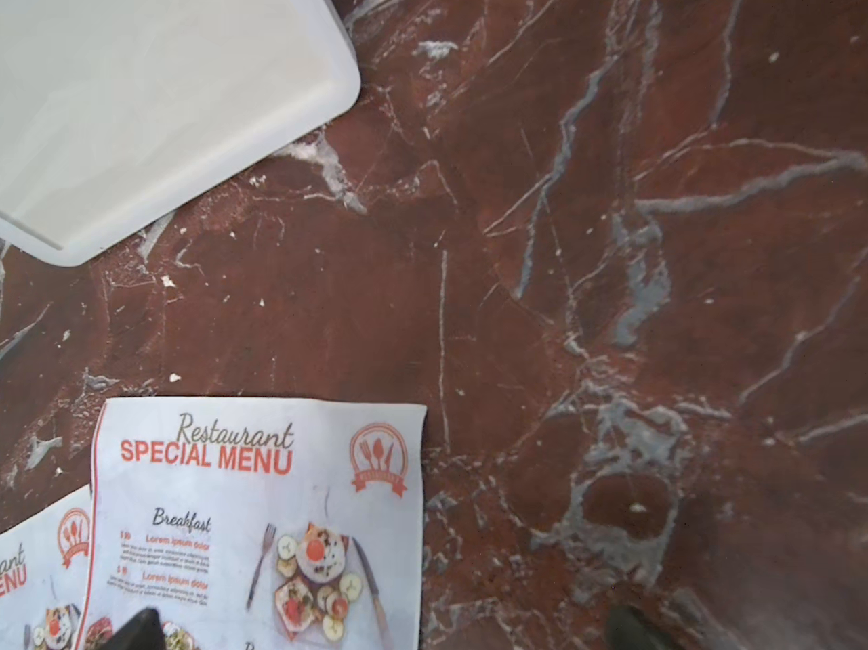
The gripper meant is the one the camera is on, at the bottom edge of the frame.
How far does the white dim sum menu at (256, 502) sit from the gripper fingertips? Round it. 0.08 meters
